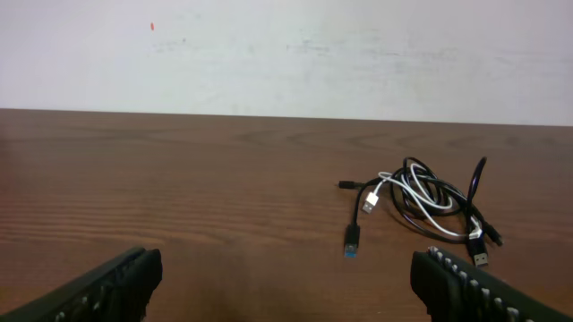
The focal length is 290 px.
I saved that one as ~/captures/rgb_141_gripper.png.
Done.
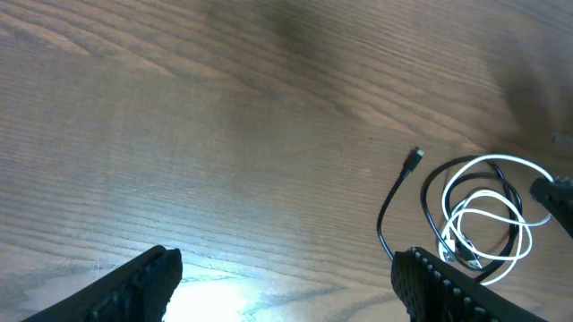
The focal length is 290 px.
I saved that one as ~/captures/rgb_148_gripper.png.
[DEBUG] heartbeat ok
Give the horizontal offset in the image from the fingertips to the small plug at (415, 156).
Right by 0.145m
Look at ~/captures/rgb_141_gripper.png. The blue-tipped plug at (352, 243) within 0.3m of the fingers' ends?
Yes
